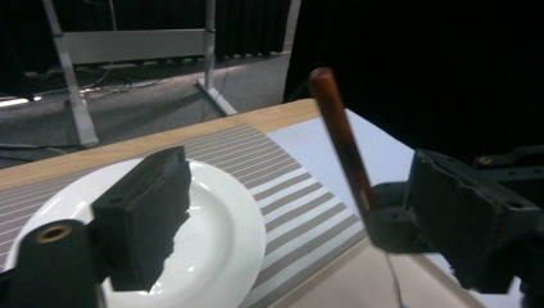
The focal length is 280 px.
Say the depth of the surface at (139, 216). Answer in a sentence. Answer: Seen from the camera, the surface at (139, 216) lies at a depth of 0.072 m.
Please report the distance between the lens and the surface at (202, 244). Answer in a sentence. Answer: The distance between the lens and the surface at (202, 244) is 0.286 m.
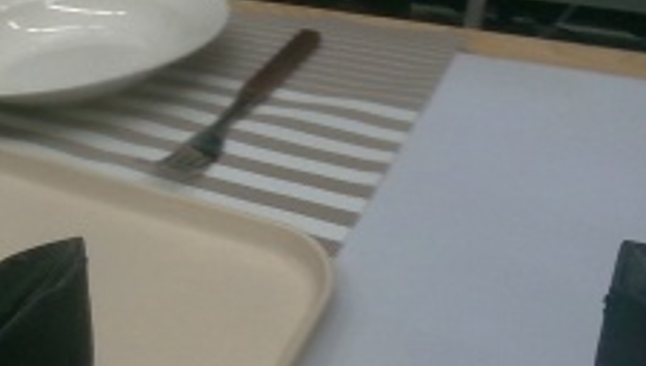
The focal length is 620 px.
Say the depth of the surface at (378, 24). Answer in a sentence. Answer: Seen from the camera, the surface at (378, 24) lies at a depth of 0.522 m.
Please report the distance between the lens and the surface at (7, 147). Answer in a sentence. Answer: The distance between the lens and the surface at (7, 147) is 0.331 m.
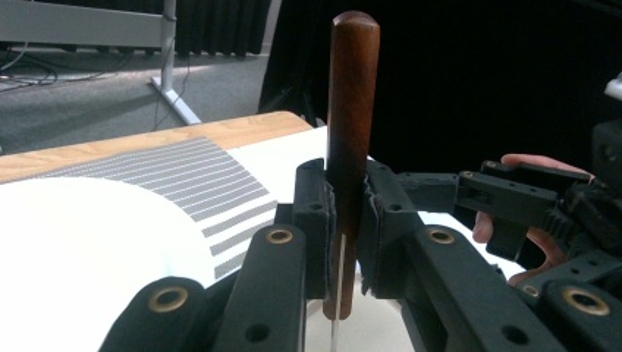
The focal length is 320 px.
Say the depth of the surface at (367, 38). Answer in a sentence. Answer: Seen from the camera, the surface at (367, 38) lies at a depth of 0.078 m.
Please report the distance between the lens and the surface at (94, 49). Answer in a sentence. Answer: The distance between the lens and the surface at (94, 49) is 1.838 m.
